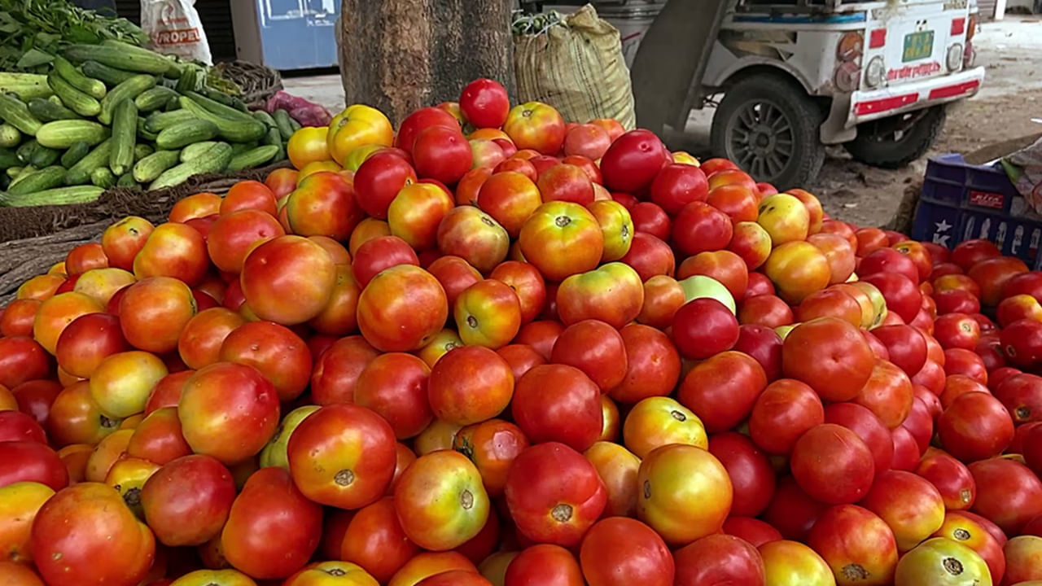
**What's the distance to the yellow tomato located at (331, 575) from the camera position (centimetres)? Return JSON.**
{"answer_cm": 71.3}

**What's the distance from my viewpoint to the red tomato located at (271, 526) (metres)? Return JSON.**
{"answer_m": 0.723}

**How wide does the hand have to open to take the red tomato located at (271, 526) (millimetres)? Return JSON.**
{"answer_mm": 65}

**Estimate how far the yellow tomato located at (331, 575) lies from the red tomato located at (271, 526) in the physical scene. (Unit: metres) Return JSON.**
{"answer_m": 0.055}

